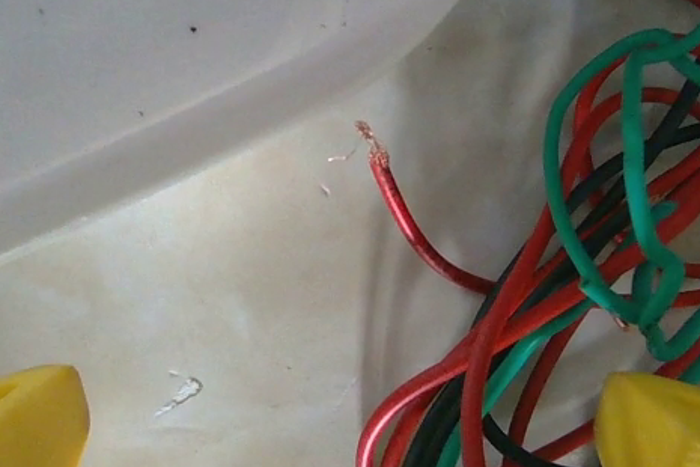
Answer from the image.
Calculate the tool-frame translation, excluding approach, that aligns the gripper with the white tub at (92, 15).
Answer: 52 millimetres to the left; 50 millimetres up.
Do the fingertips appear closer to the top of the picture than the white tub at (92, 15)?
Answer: No.
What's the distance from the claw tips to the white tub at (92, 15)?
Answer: Approximately 91 millimetres.
